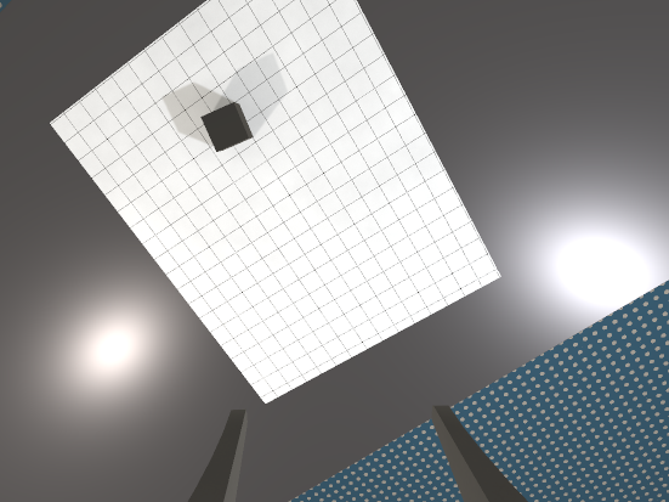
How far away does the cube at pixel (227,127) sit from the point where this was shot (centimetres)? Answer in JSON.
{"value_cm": 38.3}
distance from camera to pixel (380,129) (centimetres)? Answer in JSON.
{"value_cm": 42.2}
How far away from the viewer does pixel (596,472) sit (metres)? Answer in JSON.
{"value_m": 1.459}
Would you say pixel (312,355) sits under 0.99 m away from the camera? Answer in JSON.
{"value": true}
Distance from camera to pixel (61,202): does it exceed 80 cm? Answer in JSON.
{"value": false}
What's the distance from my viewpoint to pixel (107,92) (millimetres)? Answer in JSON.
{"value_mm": 399}
